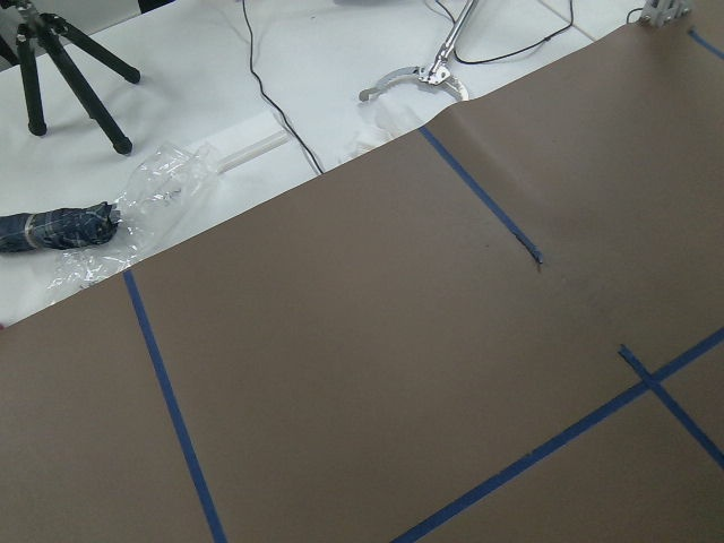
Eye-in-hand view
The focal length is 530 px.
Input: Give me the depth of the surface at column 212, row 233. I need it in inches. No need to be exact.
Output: 24 in.
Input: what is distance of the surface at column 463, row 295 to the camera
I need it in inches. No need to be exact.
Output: 22 in.
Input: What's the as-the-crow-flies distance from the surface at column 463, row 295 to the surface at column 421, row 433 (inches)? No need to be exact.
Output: 6 in.
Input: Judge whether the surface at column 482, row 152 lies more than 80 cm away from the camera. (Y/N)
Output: N.
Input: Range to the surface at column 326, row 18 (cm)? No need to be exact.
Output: 99 cm.
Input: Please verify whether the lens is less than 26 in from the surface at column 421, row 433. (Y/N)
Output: Y.
